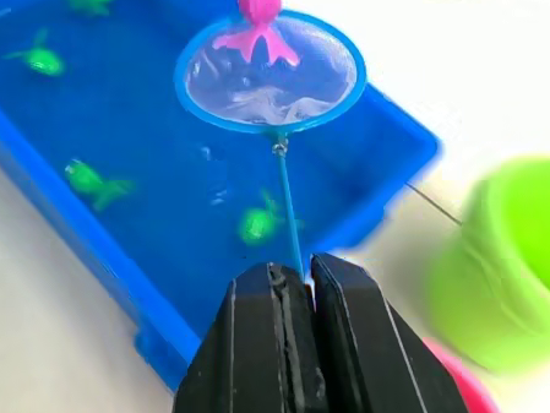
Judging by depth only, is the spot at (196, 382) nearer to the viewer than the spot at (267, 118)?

Yes

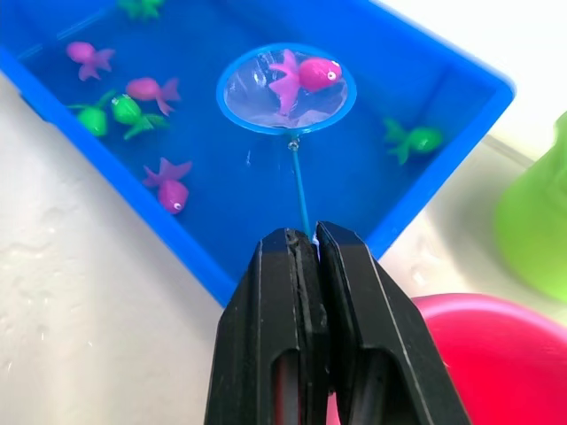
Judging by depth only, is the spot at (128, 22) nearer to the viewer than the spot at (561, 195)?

No

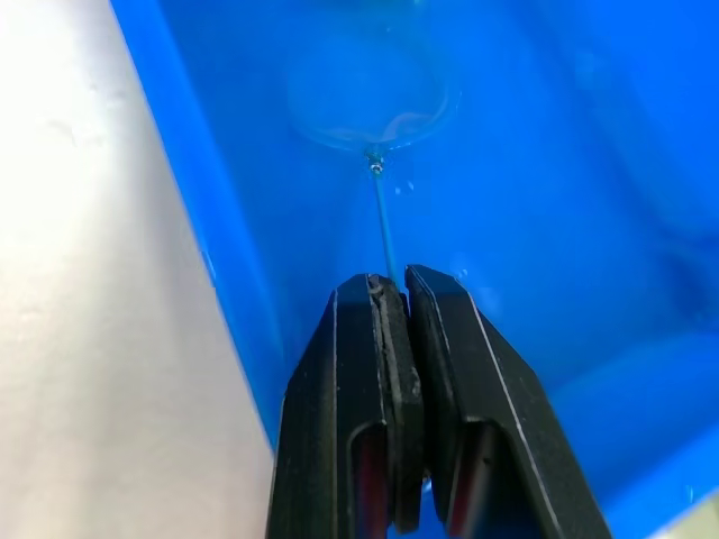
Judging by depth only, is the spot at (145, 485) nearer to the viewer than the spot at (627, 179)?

Yes

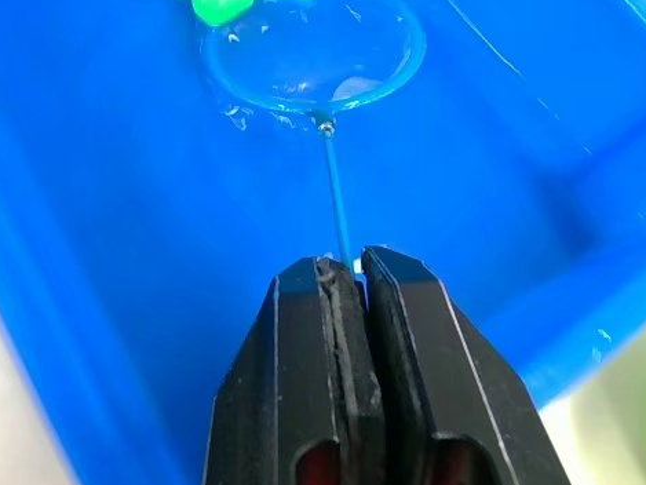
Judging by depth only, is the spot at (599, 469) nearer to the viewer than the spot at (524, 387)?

No

